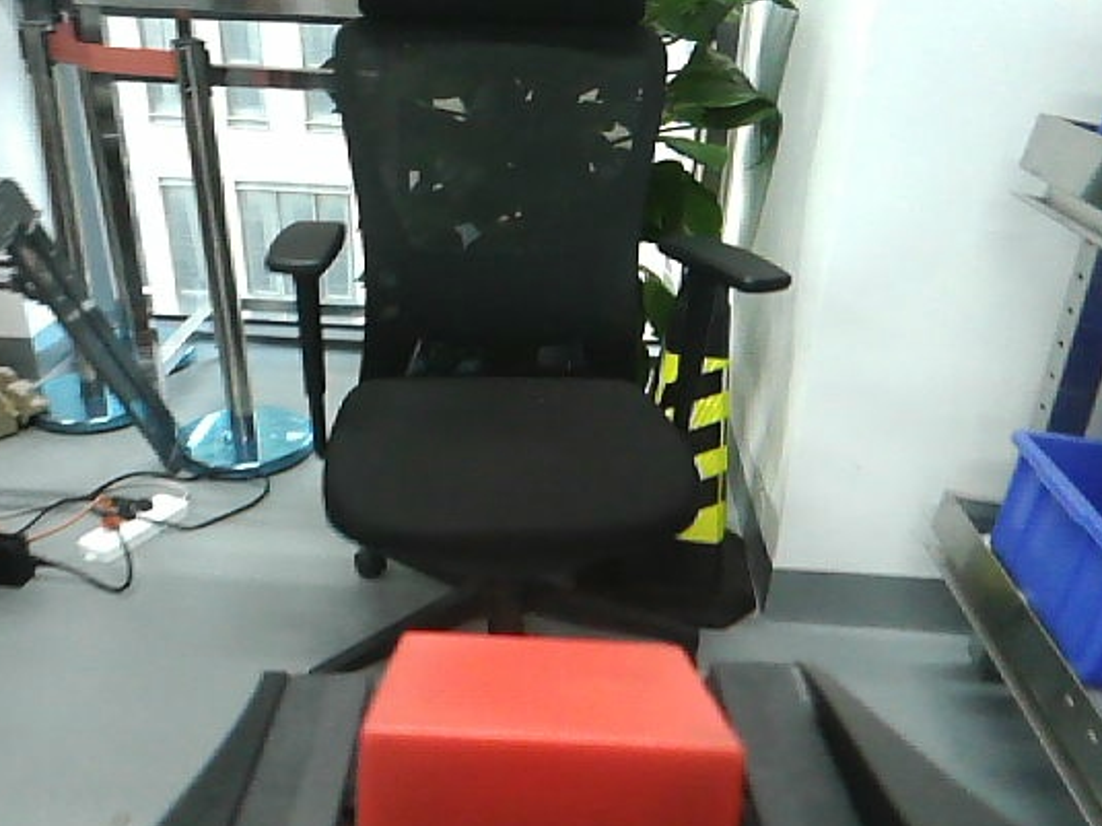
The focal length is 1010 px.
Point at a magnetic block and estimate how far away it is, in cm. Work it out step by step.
Position in the image: (553, 789)
Opposite edges: (357, 809), (742, 809)
Size in pixels = 742 − 357 = 385 px
Physical size ≈ 3.5 cm
Distance = focal length × physical size ÷ size in pixels = 1010 × 3.5 ÷ 385 = 9.2 cm
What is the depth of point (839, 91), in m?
1.479
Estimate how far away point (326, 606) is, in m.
1.804
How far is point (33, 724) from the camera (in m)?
1.522
